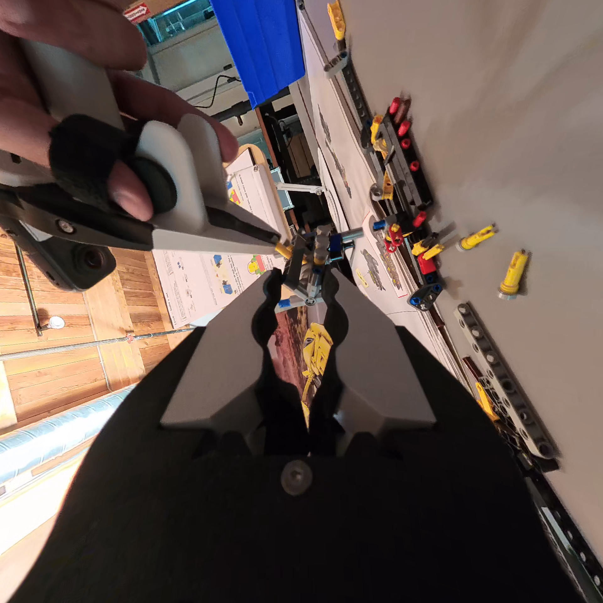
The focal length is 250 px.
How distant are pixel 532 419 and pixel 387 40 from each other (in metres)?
0.23

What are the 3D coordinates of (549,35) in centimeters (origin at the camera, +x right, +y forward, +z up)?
(7.1, 7.2, 7.6)

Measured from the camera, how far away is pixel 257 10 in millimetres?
324

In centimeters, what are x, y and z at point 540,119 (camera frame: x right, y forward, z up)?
(7.7, 8.2, 5.9)

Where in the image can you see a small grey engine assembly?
(308,267)

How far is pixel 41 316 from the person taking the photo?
248.4 cm

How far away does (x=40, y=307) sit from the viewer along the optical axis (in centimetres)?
251.1

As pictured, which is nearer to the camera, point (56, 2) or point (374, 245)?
point (56, 2)

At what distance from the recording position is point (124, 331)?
2939 mm

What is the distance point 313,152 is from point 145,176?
2.033 ft

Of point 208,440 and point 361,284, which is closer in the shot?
point 208,440

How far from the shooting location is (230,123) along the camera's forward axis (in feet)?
13.83

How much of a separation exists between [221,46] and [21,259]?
4644mm

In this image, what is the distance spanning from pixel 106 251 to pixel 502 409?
1.001ft

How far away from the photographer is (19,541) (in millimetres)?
1463

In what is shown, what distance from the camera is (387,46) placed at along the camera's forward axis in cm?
15.5

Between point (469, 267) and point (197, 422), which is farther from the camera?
point (469, 267)

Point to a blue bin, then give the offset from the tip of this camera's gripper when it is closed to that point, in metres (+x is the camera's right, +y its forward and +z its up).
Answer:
(264, 42), offset (-0.052, 0.205, 0.351)

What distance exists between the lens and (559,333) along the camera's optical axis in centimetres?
10.2
